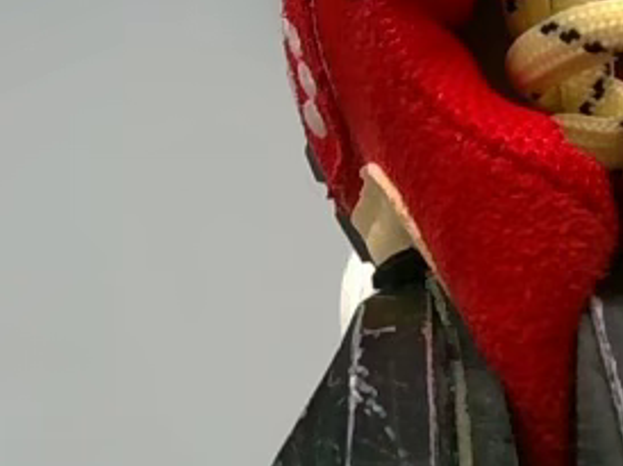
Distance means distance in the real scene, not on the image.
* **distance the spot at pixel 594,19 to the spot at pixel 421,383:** 3.8 cm
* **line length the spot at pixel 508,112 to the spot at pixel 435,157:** 0.7 cm
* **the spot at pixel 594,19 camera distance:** 8.0 cm
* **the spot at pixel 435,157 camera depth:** 7.2 cm
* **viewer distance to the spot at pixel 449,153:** 7.1 cm
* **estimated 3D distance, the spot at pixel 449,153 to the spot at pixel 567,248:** 1.2 cm
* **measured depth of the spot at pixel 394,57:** 7.5 cm
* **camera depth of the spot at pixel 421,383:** 6.9 cm
